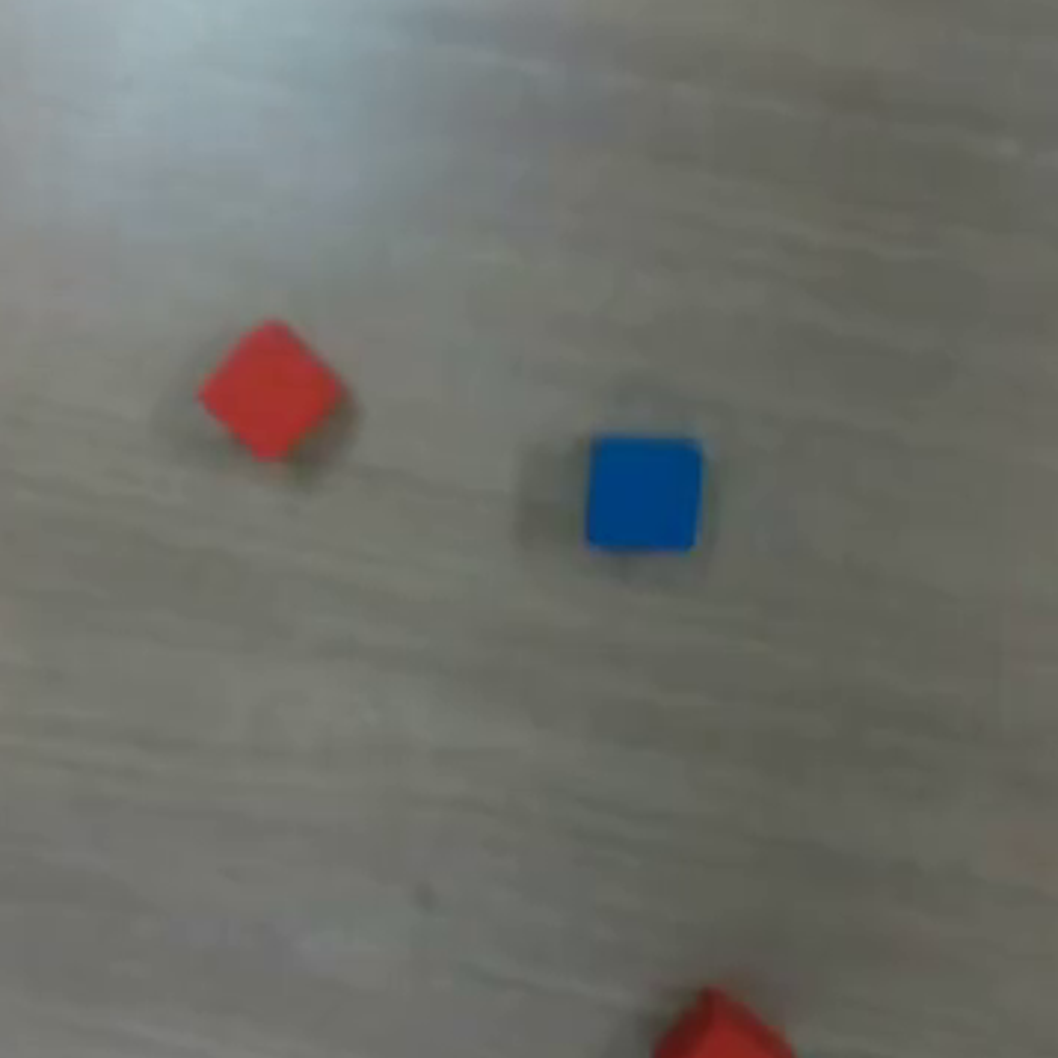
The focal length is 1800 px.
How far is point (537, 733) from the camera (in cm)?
46.8
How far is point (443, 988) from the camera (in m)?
0.484
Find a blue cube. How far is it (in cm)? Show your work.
Pixel: (644, 481)
Endpoints: (588, 493), (700, 493)
Size in pixels = 700 - 588 = 112 px
True size: about 2.6 cm
Distance = focal length * true size / size in pixels = 1800 * 2.6 / 112 = 41.8 cm
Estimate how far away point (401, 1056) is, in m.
0.488
